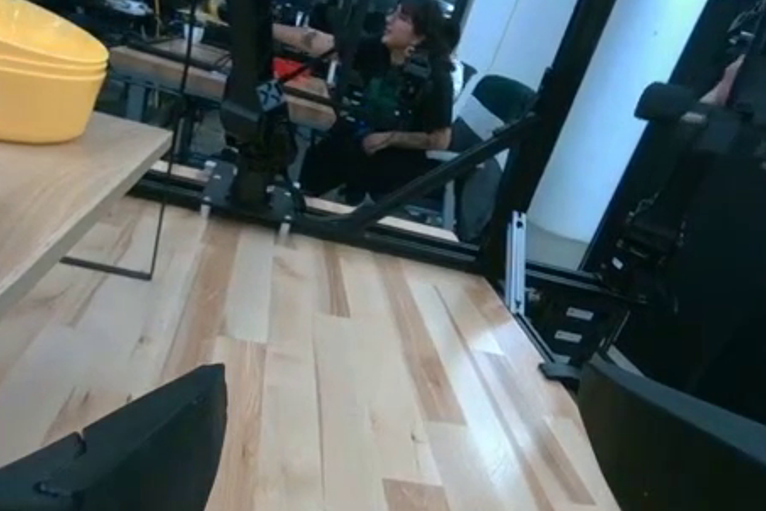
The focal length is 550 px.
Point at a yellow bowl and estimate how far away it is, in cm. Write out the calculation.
Location: (39, 104)
Edges: (33, 142), (41, 75)
Span in the image = √((41 − 33)² + (142 − 75)²) = 67 px
Actual span ≈ 4.2 cm
Depth = focal length × actual span / span in the image = 550 × 4.2 / 67 = 34.5 cm
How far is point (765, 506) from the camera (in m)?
0.065
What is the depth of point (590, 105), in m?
3.608
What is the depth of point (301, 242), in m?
0.745
